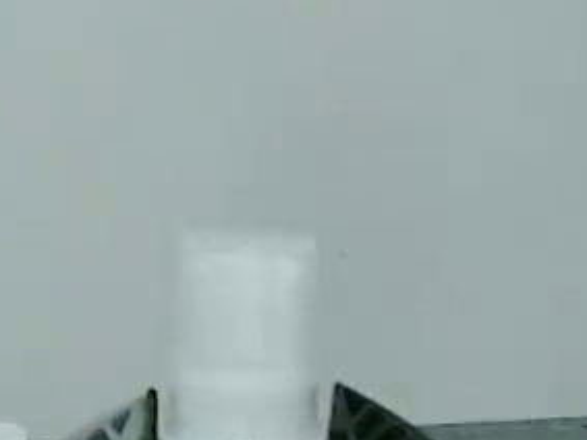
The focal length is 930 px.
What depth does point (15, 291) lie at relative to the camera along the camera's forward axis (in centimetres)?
60.2

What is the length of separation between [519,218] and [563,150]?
0.064 meters

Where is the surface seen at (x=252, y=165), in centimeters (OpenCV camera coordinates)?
(-2.9, -3.8, 65.5)

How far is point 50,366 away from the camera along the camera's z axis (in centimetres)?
62.8

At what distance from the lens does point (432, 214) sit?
0.728 meters

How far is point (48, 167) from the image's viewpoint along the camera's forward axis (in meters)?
0.595

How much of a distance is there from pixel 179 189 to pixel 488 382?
341mm

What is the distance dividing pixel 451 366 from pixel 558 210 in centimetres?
15.7

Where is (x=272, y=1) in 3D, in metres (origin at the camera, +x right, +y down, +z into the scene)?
(-0.014, -0.144, 0.622)

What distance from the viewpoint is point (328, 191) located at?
0.687 metres

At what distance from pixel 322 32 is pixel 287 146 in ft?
0.267

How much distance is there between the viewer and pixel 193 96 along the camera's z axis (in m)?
0.623

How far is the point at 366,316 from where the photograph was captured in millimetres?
732

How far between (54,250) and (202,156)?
117 mm

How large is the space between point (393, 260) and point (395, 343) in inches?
2.92

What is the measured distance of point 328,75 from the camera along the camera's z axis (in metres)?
0.656

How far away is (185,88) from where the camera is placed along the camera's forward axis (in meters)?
0.619

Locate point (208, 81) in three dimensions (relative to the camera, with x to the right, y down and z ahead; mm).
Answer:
(-56, -91, 624)
